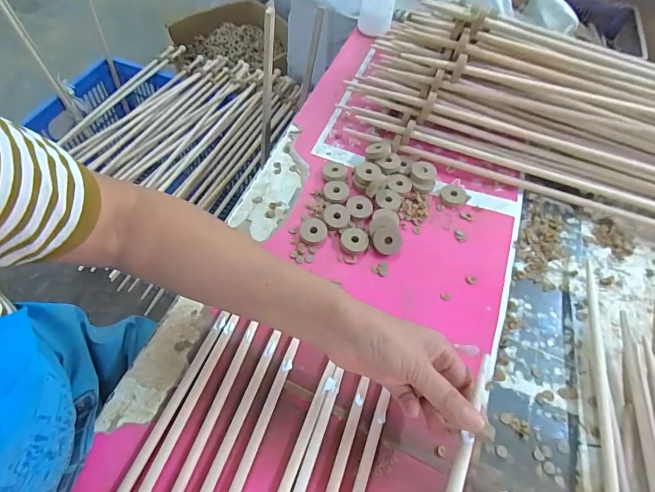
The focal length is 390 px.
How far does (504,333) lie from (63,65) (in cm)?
186.3

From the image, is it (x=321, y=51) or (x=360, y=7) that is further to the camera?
(x=321, y=51)

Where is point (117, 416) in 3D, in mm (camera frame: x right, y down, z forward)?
(-209, 169, 368)

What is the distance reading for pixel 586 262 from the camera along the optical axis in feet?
1.763

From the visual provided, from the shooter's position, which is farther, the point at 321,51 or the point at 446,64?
the point at 321,51

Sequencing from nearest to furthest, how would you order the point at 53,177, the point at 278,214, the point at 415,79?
the point at 53,177
the point at 278,214
the point at 415,79

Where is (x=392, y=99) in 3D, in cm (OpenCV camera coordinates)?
(9.3, -21.7, 59.5)

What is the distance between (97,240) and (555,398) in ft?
1.557

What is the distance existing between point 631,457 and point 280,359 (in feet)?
1.157

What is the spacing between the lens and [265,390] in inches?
15.76

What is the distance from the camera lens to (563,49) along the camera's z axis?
56.2cm

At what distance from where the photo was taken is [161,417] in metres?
0.375

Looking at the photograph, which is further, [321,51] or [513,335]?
[321,51]

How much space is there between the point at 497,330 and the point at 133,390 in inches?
15.86

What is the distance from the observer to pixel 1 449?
19.7 centimetres

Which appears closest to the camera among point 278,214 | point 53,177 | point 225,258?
point 53,177

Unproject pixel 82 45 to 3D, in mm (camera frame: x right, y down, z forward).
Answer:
(-1051, -857, 1571)

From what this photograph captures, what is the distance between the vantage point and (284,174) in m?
0.560

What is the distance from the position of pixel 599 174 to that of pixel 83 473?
0.698 meters

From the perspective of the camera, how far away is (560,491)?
0.393 metres

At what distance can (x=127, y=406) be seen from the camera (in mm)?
374

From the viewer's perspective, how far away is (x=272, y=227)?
515mm

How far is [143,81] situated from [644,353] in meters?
1.203
